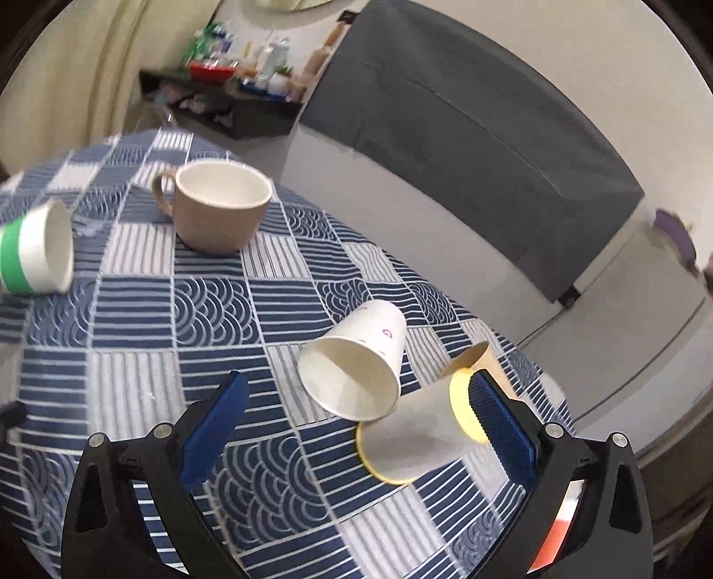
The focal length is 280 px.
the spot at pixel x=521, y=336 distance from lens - 0.98 meters.
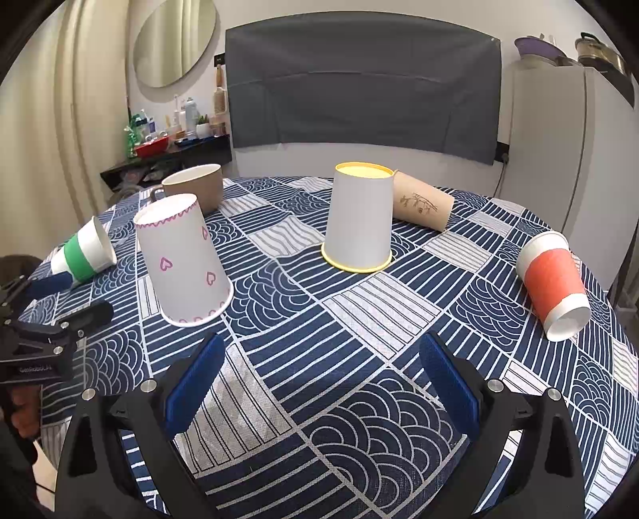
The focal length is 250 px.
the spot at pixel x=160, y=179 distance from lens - 0.87 meters.
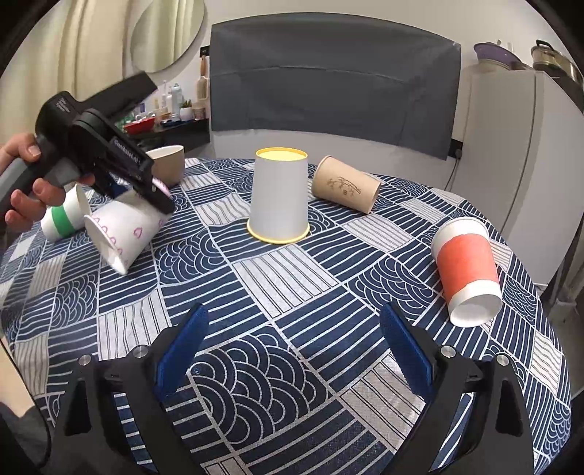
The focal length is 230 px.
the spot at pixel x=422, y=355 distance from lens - 0.07 meters.
